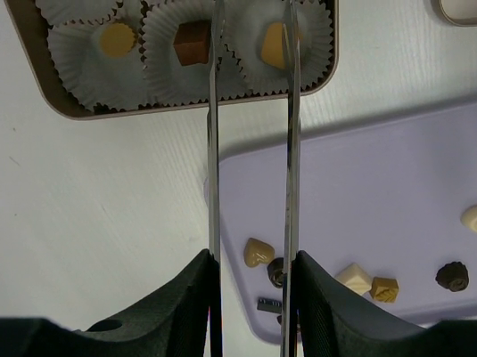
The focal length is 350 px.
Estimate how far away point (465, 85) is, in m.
0.26
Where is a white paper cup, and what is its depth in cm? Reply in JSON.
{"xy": [249, 17], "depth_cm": 23.5}
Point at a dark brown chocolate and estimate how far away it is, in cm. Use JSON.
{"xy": [192, 44], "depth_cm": 22.0}
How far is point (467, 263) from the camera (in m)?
0.34
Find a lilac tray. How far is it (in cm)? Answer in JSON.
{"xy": [388, 187], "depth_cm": 29.9}
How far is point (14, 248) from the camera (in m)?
0.34
